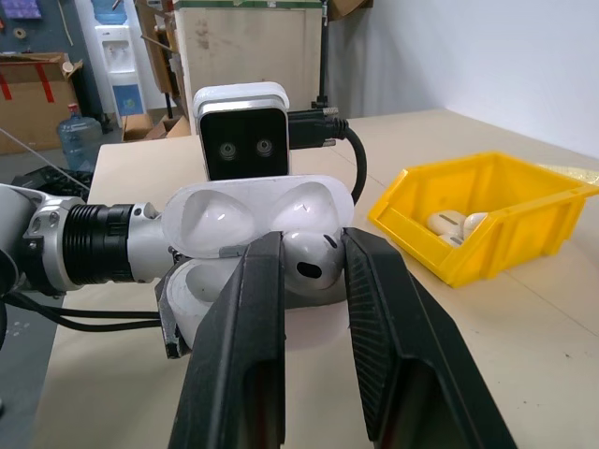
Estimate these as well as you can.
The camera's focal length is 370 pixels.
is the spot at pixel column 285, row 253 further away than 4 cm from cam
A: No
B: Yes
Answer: B
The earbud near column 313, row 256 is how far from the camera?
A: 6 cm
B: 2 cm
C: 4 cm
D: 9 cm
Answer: D
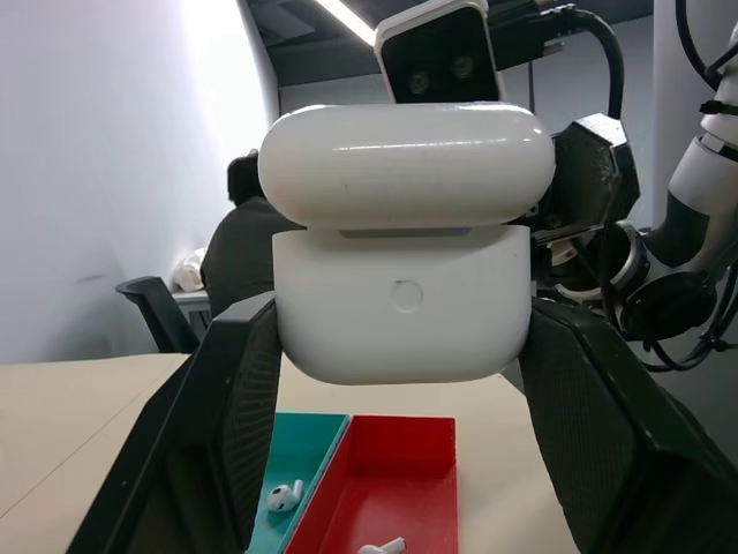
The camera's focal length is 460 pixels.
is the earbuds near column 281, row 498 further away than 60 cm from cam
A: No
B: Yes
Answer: A
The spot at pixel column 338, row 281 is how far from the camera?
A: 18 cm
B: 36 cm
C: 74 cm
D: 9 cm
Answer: D
